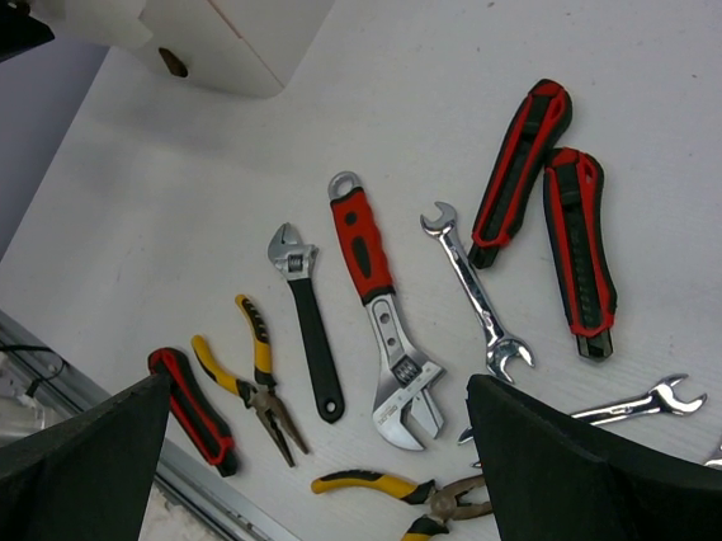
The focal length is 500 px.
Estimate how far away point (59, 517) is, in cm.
8.7
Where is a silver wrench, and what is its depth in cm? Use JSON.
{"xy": [503, 346], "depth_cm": 35.5}
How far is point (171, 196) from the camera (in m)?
0.574
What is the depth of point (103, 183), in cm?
64.6
